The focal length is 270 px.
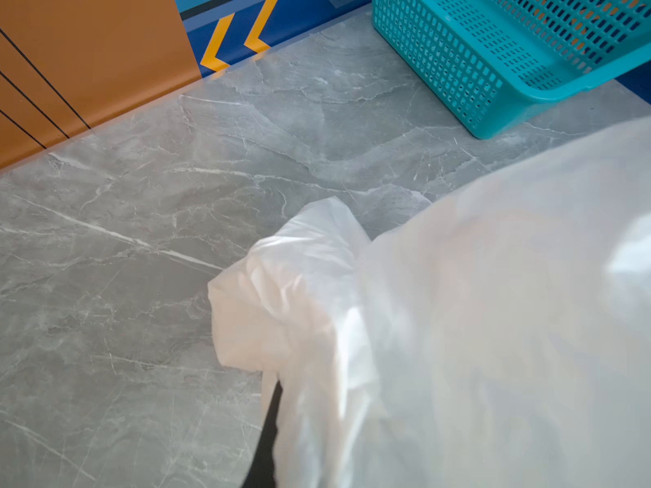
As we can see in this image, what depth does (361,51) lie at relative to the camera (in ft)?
1.53

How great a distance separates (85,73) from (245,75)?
0.754 feet

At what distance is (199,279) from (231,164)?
0.522 ft

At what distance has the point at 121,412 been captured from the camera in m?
0.26

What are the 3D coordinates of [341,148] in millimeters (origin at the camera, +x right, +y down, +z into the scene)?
(19, -129, 396)

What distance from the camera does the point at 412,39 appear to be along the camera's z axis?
1.362 feet

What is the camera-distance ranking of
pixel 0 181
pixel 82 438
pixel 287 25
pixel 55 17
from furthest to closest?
pixel 287 25 → pixel 0 181 → pixel 55 17 → pixel 82 438

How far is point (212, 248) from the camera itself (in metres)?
0.33

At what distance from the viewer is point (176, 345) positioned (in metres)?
0.29

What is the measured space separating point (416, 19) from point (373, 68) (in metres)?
0.08

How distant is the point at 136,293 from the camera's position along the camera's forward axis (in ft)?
0.99

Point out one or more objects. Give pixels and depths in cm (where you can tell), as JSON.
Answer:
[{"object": "bag", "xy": [502, 316]}, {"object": "basket", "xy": [459, 63], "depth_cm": 35.9}]

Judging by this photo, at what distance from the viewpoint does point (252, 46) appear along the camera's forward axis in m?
0.47

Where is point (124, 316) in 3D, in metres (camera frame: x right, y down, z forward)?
(-0.236, 0.079, 0.294)

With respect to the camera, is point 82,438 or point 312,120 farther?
point 312,120

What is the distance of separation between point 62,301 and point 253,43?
0.47 m

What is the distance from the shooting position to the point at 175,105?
1.326 ft

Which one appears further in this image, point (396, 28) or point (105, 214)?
point (396, 28)
